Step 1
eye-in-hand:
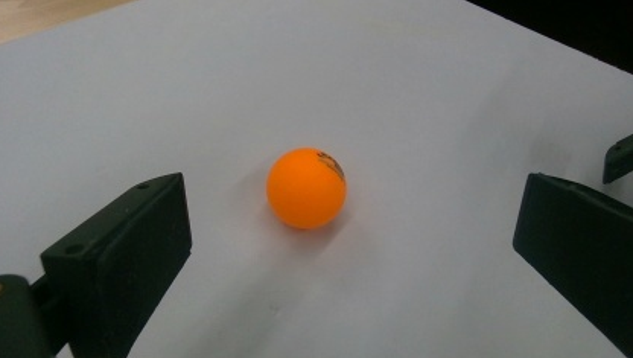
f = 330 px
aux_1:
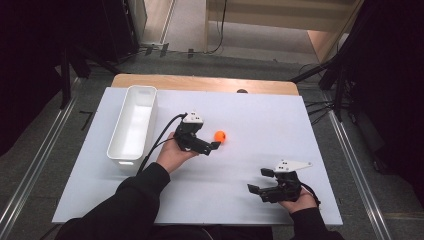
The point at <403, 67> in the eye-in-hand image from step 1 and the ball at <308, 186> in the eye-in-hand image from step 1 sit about one hundred seventy-nine millimetres from each other.
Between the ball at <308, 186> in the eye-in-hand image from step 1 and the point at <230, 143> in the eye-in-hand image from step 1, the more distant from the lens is the point at <230, 143> in the eye-in-hand image from step 1.
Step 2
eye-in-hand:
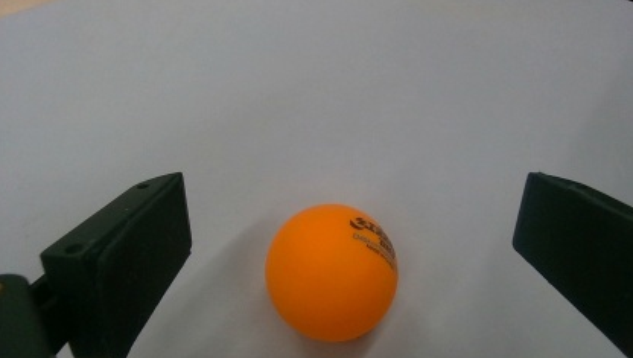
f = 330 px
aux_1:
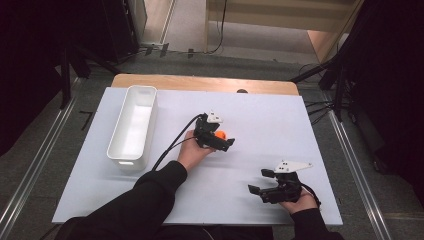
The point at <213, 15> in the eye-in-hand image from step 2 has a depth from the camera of two hundred five millimetres.
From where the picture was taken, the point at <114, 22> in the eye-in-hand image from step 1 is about two hundred fifty-five millimetres away.
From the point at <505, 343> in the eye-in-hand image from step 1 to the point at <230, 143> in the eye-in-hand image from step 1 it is one hundred eighty-two millimetres.
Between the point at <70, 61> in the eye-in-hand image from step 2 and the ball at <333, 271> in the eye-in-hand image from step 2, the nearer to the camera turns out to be the ball at <333, 271> in the eye-in-hand image from step 2.
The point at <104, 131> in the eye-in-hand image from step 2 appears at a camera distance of one hundred forty-eight millimetres.
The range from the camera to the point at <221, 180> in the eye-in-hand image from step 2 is one hundred forty millimetres.
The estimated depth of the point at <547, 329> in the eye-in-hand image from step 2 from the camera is one hundred eighteen millimetres.
